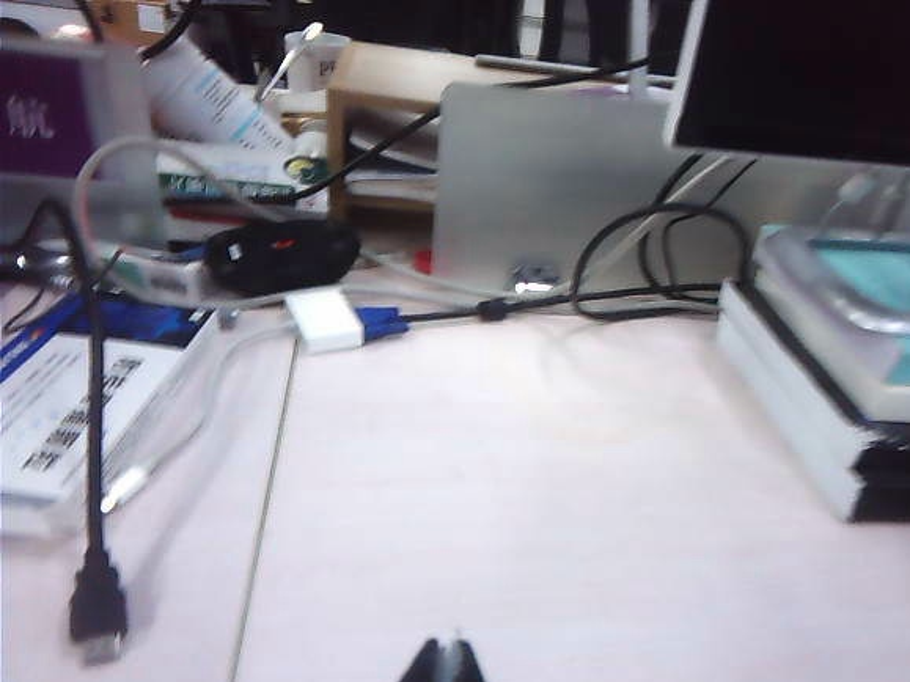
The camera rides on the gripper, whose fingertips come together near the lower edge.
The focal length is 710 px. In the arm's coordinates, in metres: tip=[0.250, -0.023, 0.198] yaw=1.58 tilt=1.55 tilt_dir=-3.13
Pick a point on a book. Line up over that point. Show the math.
Book: pixel (154, 344)
Where the gripper would land: below the picture
Error right in the picture ≈ -0.199 m
Error up in the picture ≈ 0.317 m
Picture right, in the arm's axes = (cos(yaw), sin(yaw)) = (cos(1.58), sin(1.58)) = (-0.009, 1.000)
Picture up, in the arm's axes = (-sin(yaw), cos(yaw)) = (-1.000, -0.009)
Move = error right · picture right + error up · picture up = -0.199 · (-0.009, 1.000) + 0.317 · (-1.000, -0.009) = (-0.315, -0.202) m
New position = tip + move = (0.250, -0.023) + (-0.315, -0.202) = (-0.065, -0.225) m
Length of the move = √((-0.315)² + (-0.202)²) = 0.374 m
Lined up already (within 0.02 m)? 0.374 ≥ 0.02, so no
